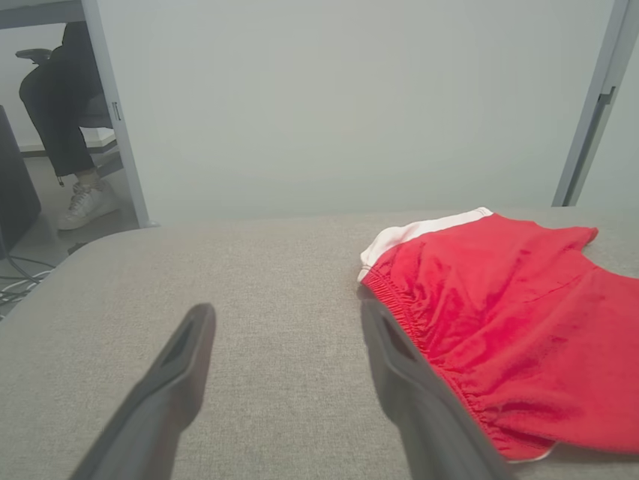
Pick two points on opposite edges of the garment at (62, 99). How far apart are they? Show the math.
Actual size ≈ 43.3 cm
Opposite edges: (51, 54), (81, 170)
Size in pixels = √((81 − 51)² + (170 − 54)²) = 120 px
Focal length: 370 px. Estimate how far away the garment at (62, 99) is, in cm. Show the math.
Distance from the camera = focal length × actual size ÷ size in pixels = 370 × 43.3 ÷ 120 = 133.5 cm
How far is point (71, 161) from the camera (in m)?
1.508
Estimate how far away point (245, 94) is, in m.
0.733
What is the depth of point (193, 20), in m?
0.664
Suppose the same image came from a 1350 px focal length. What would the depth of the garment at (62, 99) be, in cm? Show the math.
Distance from the camera = focal length × actual size ÷ size in pixels = 1350 × 43.3 ÷ 120 = 487.1 cm
